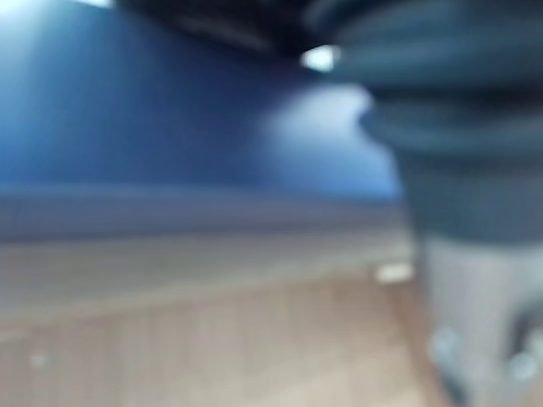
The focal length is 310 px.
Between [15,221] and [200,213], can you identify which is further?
[200,213]

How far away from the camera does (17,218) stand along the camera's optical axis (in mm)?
72

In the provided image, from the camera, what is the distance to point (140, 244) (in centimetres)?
9.3

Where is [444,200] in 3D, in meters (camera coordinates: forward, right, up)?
(0.073, 0.040, 0.001)

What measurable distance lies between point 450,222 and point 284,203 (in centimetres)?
5.1

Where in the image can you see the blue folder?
(139, 128)

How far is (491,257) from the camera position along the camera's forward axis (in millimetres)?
86

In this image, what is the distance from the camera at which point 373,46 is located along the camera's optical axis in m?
0.065

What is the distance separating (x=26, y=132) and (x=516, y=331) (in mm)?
161

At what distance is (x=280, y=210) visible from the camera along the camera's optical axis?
0.363 feet

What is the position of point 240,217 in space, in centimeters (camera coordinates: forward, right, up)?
(10.6, -1.1, -0.5)

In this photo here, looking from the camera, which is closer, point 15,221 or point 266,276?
point 15,221

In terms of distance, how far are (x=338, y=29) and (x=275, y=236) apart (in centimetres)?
7.4

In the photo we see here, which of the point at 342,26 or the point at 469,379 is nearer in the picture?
the point at 342,26

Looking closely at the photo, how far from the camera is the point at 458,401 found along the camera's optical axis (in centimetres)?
12.3

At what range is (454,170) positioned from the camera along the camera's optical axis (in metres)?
0.066

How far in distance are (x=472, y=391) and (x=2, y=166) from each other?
0.587ft

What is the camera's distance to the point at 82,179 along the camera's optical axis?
75mm
